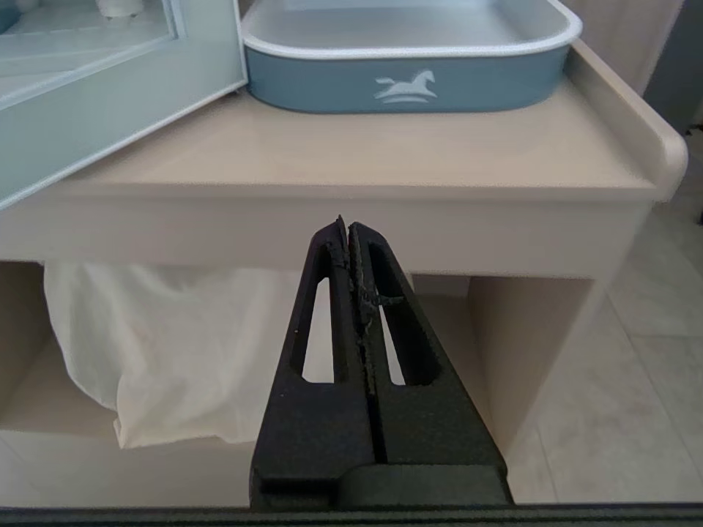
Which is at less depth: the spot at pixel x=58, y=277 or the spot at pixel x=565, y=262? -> the spot at pixel x=565, y=262
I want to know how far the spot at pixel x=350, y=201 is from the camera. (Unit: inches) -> 15.2 inches
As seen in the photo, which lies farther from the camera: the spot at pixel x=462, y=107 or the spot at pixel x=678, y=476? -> the spot at pixel x=678, y=476
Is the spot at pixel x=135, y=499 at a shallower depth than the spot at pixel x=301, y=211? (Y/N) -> N
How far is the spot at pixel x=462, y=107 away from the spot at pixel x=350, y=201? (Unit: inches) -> 6.4 inches
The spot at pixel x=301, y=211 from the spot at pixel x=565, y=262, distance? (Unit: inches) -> 9.4 inches
